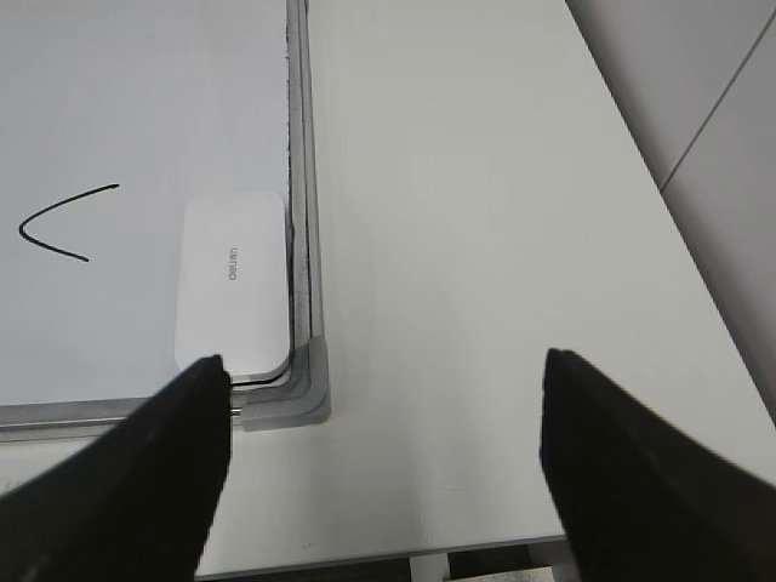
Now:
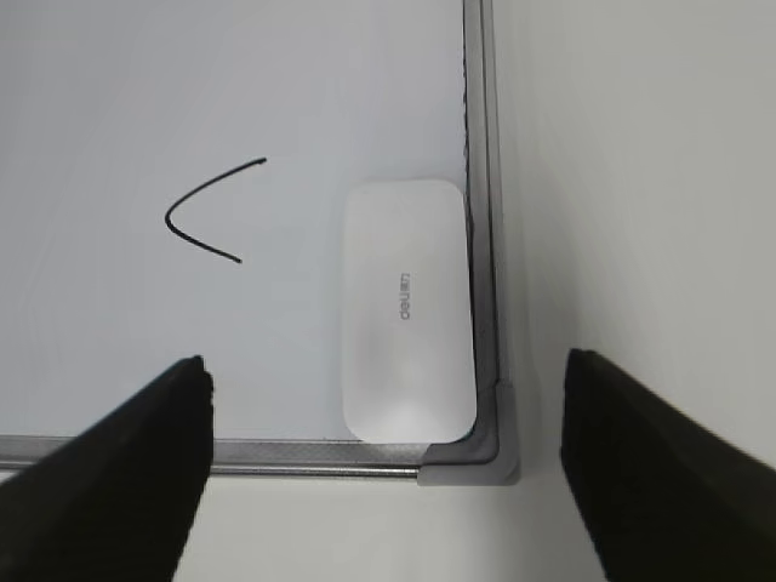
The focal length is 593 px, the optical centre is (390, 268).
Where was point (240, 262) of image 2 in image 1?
[87, 261]
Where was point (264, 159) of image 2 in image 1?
[117, 185]
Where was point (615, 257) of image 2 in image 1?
[402, 254]
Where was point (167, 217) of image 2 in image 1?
[21, 228]
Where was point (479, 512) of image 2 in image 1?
[294, 444]
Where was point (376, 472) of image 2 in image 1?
hidden
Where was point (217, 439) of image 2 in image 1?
[51, 402]
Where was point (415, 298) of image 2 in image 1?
[241, 267]
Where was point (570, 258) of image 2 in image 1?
[370, 255]
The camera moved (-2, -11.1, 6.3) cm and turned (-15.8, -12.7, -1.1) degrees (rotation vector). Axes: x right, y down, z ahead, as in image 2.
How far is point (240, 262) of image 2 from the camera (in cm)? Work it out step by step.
Match in image 1: (87, 261)
Lens distortion: small
Corrected for the turn = (87, 261) rotated by (15.8, 12.7, 1.1) degrees = (232, 95)
Disparity in y = 95 - 262 = -167 px
Pixels from centre = 95 - 268 = -173 px
Depth = (focal length * move down - pixels from centre * move ahead) / disparity = (593 * (-11.1) - (-173) * 6.3) / (-167) = (-6582.3 - (-1089.9)) / (-167) = -5492.4 / (-167) = 32.9 cm
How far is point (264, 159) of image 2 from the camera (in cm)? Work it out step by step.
Match in image 1: (117, 185)
Lens distortion: small
Corrected for the turn = (117, 185) rotated by (15.8, 12.7, 1.1) degrees = (253, 16)
Disparity in y = 16 - 159 = -143 px
Pixels from centre = 16 - 268 = -252 px
Depth = (focal length * move down - pixels from centre * move ahead) / disparity = (593 * (-11.1) - (-252) * 6.3) / (-143) = (-6582.3 - (-1587.6)) / (-143) = -4994.7 / (-143) = 34.9 cm
